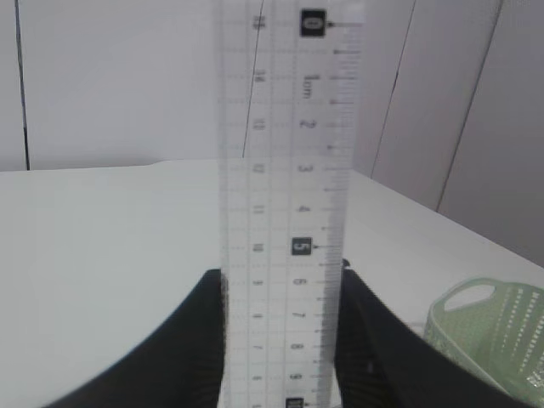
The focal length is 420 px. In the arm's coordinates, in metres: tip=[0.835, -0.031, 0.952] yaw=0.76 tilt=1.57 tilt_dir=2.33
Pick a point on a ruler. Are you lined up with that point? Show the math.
Ruler: at (285, 205)
Spot straight below the gripper: (280, 299)
Gap right in the image ~ -0.004 m
Gap up in the image ~ -0.006 m, ignoring height (the point only appears above the landing spot because of the viewpoint)
Image right, in the arm's axes = (cos(yaw), sin(yaw)) = (cos(0.76), sin(0.76)) = (0.725, 0.689)
Image up, in the arm's axes = (-sin(yaw), cos(yaw)) = (-0.689, 0.725)
Move = gap right * image right + gap up * image up = -0.004 * (0.725, 0.689) + (-0.006) * (-0.689, 0.725) = (0.001, -0.007) m
New position = tip + move = (0.835, -0.031) + (0.001, -0.007) = (0.836, -0.038) m
Length of the move = sqrt(0.001**2 + (-0.007)**2) = 0.007 m
Lined up (within 0.02 m)? 0.007 < 0.02, so yes
